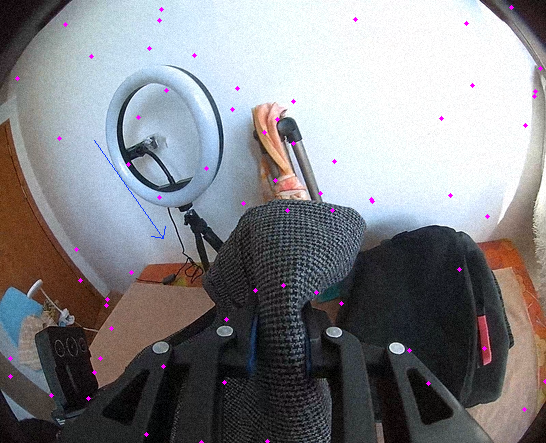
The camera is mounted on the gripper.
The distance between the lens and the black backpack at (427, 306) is 0.188 m.
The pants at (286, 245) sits 0.113 m from the camera.
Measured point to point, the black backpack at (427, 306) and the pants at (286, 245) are 0.201 m apart.
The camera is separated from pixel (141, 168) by 0.434 m.
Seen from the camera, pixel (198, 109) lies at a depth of 0.223 m.
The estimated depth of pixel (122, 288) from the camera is 1.153 m.
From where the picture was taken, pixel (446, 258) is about 0.210 m away.
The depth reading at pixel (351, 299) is 0.259 m.
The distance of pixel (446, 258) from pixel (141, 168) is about 0.639 m.
